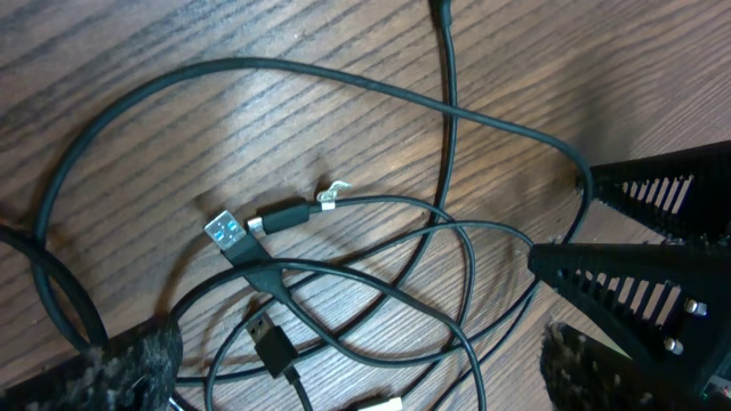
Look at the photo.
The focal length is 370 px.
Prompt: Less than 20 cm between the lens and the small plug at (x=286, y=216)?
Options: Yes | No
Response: Yes

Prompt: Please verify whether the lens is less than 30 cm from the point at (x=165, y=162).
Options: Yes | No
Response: Yes

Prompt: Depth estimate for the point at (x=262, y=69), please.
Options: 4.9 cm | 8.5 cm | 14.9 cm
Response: 14.9 cm

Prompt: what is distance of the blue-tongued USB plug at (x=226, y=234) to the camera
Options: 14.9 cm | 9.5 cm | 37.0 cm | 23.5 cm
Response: 14.9 cm

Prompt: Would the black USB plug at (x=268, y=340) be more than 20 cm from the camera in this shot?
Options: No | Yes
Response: No

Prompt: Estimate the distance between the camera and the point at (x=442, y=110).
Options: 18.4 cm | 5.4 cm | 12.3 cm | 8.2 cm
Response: 18.4 cm

